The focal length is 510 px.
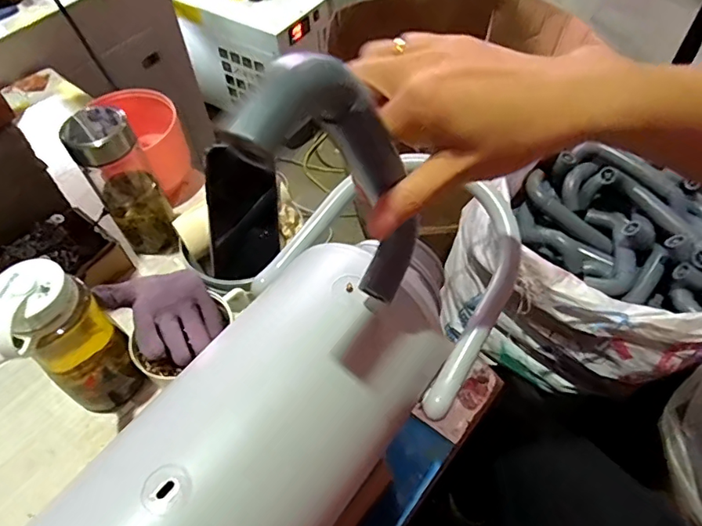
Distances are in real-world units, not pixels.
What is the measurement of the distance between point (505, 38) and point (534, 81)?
4.257 feet

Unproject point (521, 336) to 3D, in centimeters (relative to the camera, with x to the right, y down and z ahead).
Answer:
(27.1, 11.7, 80.8)

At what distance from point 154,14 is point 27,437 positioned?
98.9 cm

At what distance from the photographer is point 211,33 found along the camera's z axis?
1635 millimetres

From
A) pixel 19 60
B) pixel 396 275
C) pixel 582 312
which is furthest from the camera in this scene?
pixel 19 60

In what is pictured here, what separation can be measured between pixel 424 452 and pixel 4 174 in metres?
0.573

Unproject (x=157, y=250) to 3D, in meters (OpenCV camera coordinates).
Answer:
(-0.268, -0.018, 0.704)

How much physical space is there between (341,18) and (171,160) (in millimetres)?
744

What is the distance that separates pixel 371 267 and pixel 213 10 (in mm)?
1560

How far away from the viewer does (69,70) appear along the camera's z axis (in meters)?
1.050

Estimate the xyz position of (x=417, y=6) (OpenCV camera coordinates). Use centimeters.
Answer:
(16.9, -65.7, 129.9)

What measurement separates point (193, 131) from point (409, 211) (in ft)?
4.077

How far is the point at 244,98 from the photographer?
70.35 inches

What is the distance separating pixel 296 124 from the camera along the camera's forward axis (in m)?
0.229

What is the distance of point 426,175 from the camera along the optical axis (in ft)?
0.914

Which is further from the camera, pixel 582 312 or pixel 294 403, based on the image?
pixel 582 312

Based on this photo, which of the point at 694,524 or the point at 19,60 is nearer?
the point at 694,524

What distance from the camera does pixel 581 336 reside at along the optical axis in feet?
2.320

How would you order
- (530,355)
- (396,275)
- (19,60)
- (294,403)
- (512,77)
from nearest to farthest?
1. (512,77)
2. (396,275)
3. (294,403)
4. (530,355)
5. (19,60)

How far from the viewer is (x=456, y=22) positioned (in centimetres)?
135.4

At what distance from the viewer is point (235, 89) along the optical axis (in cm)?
178.6

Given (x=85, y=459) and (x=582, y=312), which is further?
(x=582, y=312)

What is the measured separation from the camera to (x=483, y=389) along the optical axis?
0.564m
